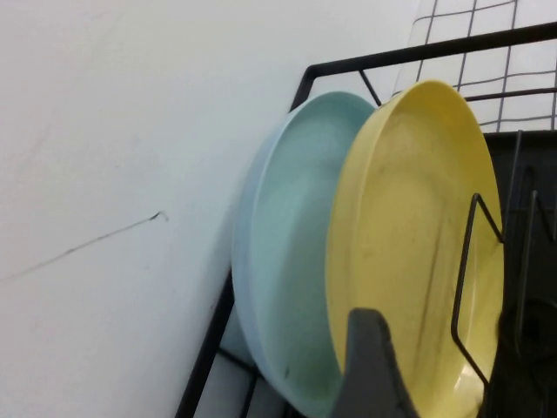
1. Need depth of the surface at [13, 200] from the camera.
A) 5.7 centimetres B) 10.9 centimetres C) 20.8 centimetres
C
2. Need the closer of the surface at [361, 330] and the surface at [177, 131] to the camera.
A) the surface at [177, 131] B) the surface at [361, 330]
B
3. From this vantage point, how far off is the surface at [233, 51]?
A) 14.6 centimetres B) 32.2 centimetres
B
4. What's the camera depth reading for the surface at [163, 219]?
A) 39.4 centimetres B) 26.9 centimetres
B
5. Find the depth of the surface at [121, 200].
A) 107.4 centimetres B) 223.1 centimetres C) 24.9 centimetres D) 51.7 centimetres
C
